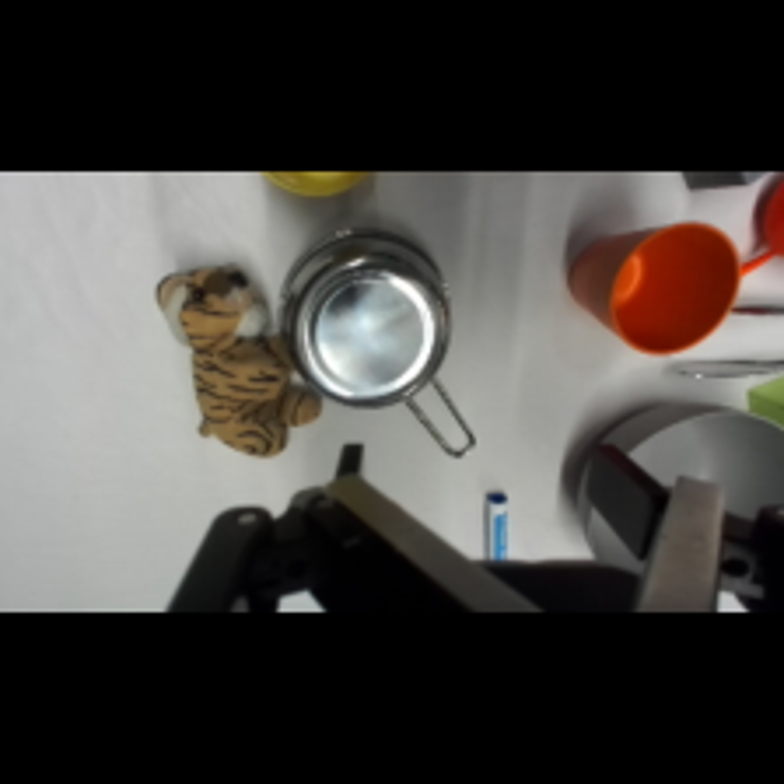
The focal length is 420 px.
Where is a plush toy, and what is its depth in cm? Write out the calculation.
Location: (246, 397)
Edges: (176, 278), (280, 448)
Span in the image = √((280 − 176)² + (448 − 278)²) = 199 px
True span ≈ 13.3 cm
Distance = focal length × true span ÷ span in the image = 420 × 13.3 ÷ 199 = 28.1 cm
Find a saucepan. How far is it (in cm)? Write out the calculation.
Location: (365, 313)
Edges: (295, 362), (450, 334)
Span in the image = √((450 − 295)² + (362 − 334)²) = 158 px
True span ≈ 10.7 cm
Distance = focal length × true span ÷ span in the image = 420 × 10.7 ÷ 158 = 28.4 cm
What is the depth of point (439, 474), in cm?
38.9
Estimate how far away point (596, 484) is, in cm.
14.0
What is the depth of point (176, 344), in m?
0.333
